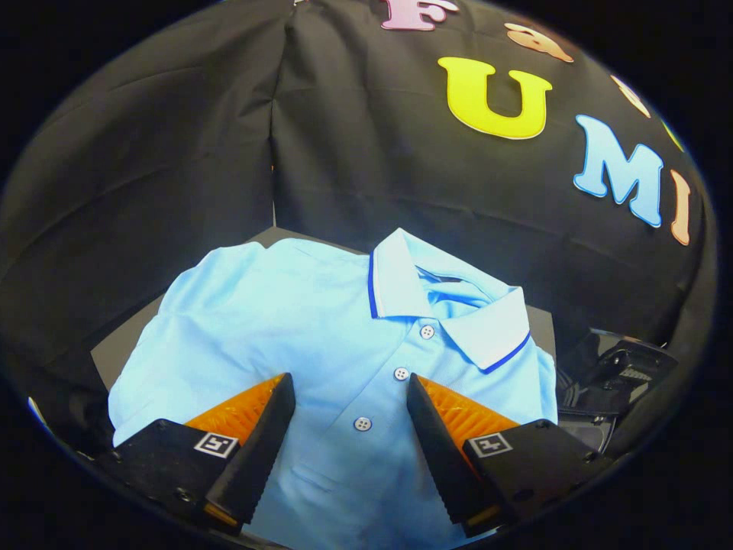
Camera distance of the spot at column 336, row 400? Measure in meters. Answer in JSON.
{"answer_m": 0.121}
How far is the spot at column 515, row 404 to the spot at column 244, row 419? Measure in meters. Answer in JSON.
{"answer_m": 0.149}
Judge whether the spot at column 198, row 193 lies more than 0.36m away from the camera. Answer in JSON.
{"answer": true}
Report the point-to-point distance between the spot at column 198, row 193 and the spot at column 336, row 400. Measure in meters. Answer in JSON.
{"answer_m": 0.695}
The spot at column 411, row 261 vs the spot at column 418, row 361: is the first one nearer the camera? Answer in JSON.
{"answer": false}
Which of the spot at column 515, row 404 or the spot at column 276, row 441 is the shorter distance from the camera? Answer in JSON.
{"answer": "spot at column 276, row 441"}
